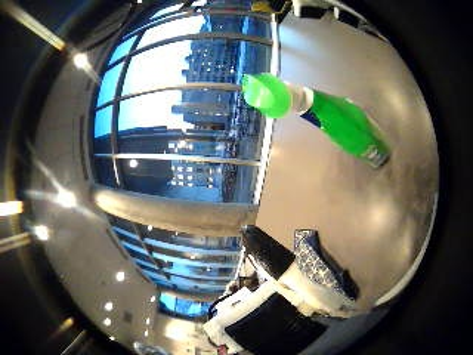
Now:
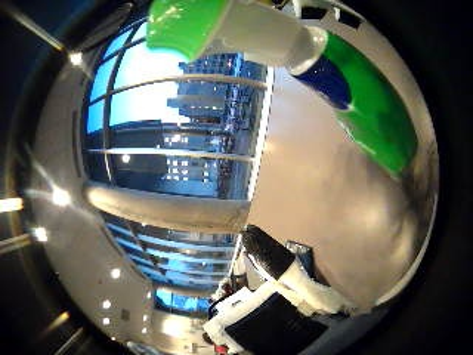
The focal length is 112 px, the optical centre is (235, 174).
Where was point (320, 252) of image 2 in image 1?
[323, 235]
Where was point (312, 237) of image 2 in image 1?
[316, 223]
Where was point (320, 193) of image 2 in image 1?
[319, 186]
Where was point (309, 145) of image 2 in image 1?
[309, 148]
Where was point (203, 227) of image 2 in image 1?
[210, 229]
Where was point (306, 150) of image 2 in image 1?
[307, 152]
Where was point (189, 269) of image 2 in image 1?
[194, 274]
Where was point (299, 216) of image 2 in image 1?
[303, 208]
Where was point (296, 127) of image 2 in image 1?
[298, 134]
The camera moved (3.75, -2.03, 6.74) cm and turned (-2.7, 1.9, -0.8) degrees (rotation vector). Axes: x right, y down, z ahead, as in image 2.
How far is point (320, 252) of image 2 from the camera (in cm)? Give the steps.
Match in image 1: (323, 235)
Lens distortion: too large to triangulate
Depth by eye: about 18.7 cm
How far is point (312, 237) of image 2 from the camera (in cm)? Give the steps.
Match in image 1: (316, 223)
Lens distortion: too large to triangulate
Depth by eye: about 22.4 cm
